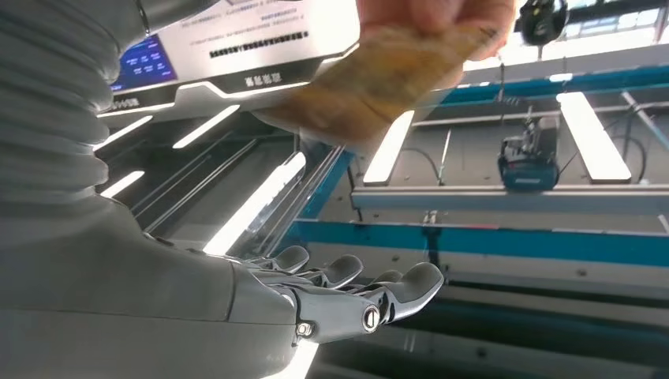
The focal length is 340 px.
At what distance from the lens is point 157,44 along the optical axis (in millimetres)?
4801
